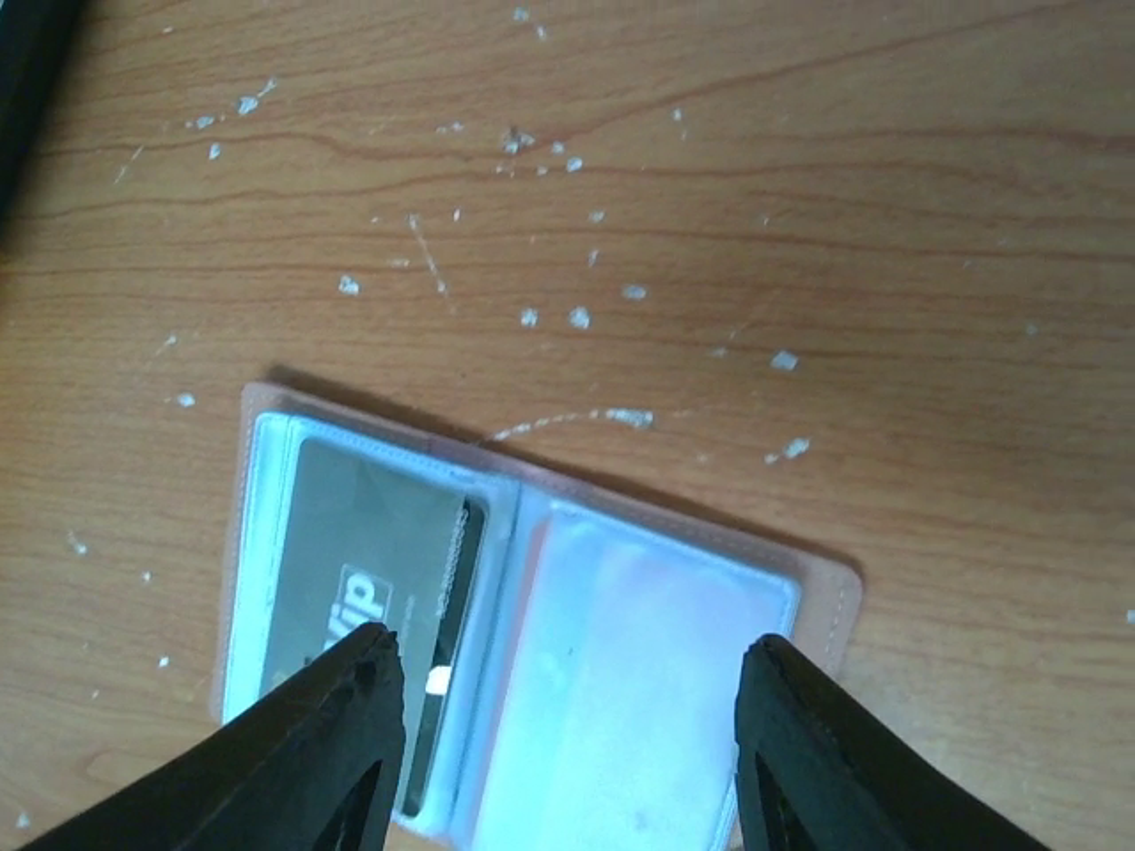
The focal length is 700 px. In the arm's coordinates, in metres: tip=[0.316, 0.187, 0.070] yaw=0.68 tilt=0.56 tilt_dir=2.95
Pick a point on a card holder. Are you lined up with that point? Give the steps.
Card holder: pixel (577, 621)
Going straight down, the gripper lands at: (673, 562)
Gap right in the picture ≈ -0.021 m
Gap up in the picture ≈ -0.015 m
Picture right, in the arm's axes = (cos(yaw), sin(yaw)) = (cos(0.68), sin(0.68)) = (0.778, 0.629)
Picture up, in the arm's axes = (-sin(yaw), cos(yaw)) = (-0.629, 0.778)
Move = gap right * picture right + gap up * picture up = -0.021 * (0.778, 0.629) + (-0.015) * (-0.629, 0.778) = (-0.007, -0.025) m
Target = tip + move = (0.316, 0.187) + (-0.007, -0.025) = (0.309, 0.162) m
Distance to move = sqrt((-0.007)^2 + (-0.025)^2) = 0.026 m
Lined up (within 0.02 m)? 0.026 >= 0.02, so no
